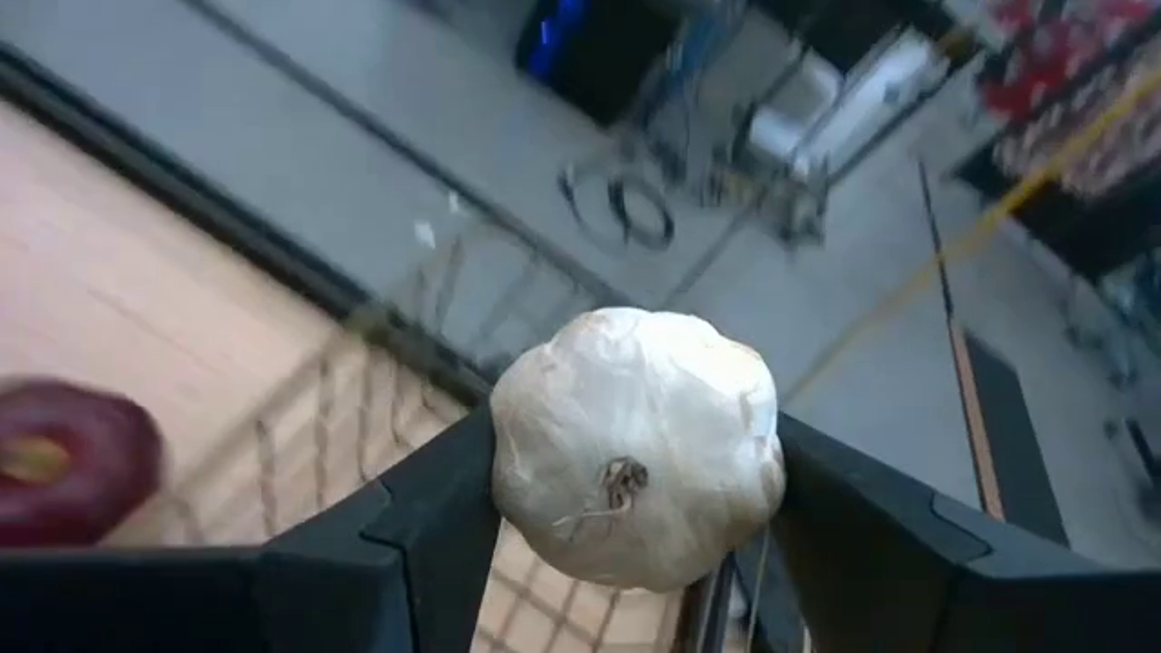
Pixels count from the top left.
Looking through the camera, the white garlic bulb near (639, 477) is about 8.5 cm away.
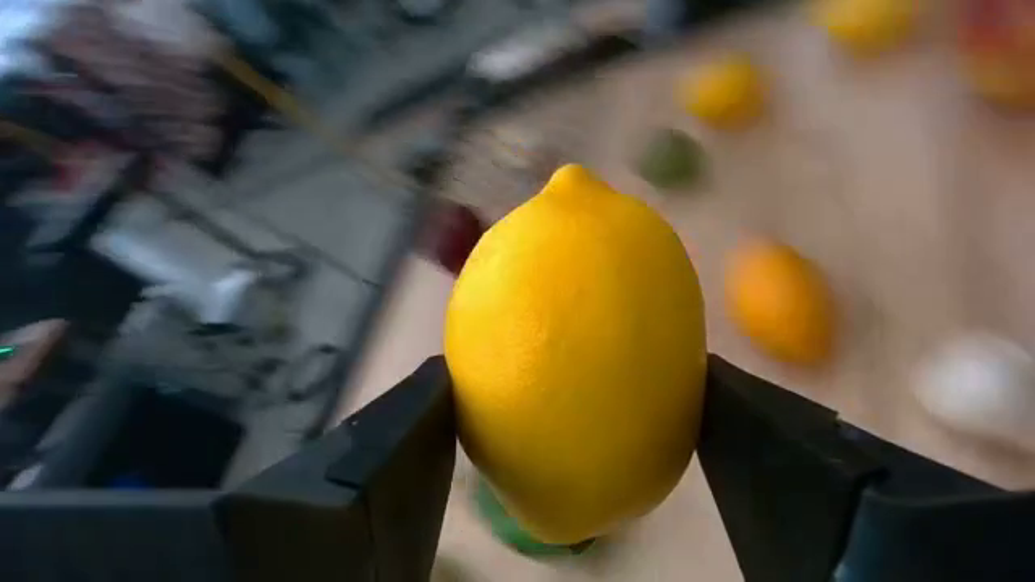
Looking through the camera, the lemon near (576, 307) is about 8.1 cm away.
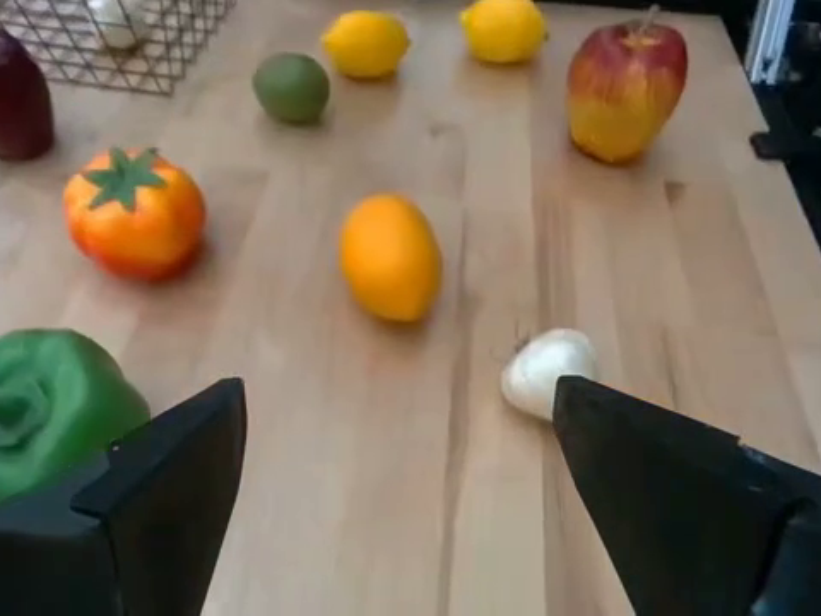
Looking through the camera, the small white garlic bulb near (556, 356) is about 26.6 cm away.
